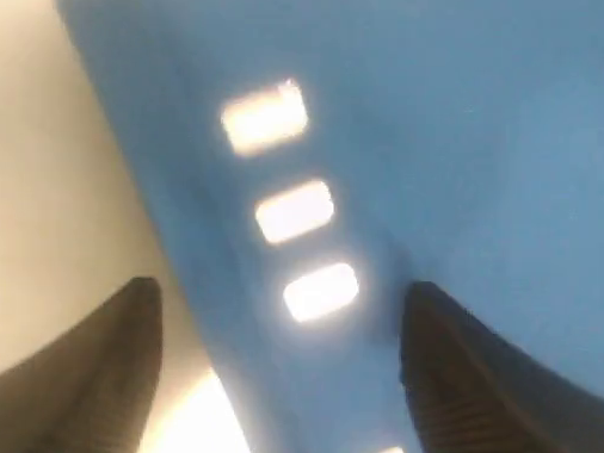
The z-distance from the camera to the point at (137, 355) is 9.8 cm.
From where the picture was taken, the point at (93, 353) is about 8.5 cm away.
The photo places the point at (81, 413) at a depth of 7.3 cm.
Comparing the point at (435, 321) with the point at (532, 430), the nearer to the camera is the point at (532, 430).
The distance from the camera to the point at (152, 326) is 10.5 cm.
